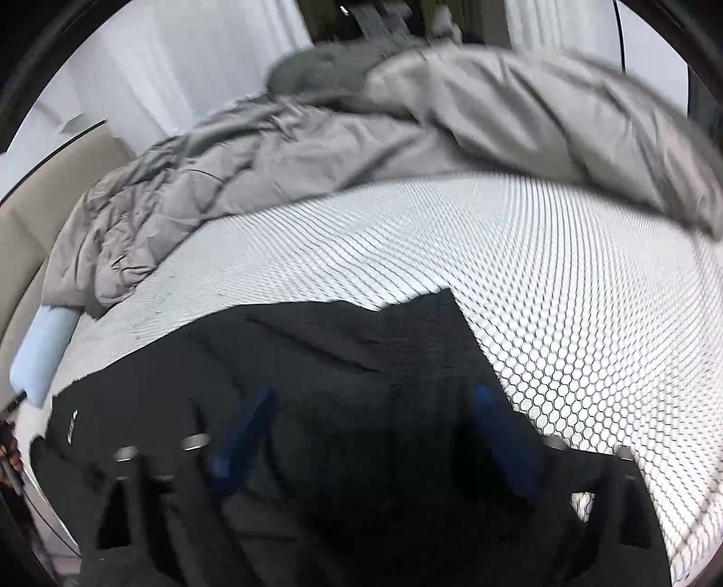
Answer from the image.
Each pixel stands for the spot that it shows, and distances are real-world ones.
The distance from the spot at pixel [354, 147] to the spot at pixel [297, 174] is 119mm.
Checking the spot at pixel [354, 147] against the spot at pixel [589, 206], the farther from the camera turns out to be the spot at pixel [354, 147].
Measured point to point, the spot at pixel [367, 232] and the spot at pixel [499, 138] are 245mm apart.
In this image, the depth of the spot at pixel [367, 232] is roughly 353mm.
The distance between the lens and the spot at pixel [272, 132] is 498mm.
